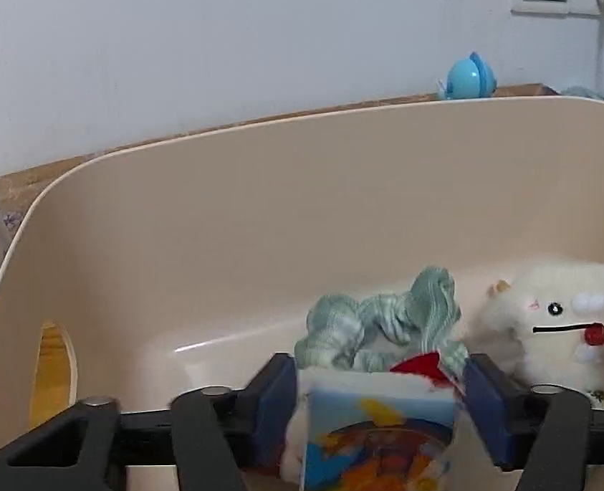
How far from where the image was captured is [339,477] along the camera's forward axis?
135 mm

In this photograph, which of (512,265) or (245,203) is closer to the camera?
(245,203)

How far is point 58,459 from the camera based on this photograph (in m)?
0.087

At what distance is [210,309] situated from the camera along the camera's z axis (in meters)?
0.278

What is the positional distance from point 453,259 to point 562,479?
0.237m

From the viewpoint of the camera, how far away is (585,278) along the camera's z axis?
221 mm

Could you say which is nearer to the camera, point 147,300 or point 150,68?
point 147,300

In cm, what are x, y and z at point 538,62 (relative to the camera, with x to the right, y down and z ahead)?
(27.8, -22.2, 57.0)

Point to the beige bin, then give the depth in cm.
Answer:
(213, 198), 24.4 cm

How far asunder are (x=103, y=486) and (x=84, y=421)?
0.026 meters

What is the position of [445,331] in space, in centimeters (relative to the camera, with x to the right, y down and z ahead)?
(6.3, 3.8, 22.9)

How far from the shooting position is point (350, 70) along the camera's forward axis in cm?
51.7

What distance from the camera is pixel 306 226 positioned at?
0.263m

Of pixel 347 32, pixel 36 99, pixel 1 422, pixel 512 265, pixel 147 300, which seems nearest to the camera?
pixel 1 422

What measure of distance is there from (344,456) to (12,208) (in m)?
0.399

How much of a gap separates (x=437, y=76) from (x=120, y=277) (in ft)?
1.398

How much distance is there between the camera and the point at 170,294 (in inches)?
10.50

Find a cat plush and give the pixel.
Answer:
[575, 332]

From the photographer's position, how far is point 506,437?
3.78 inches
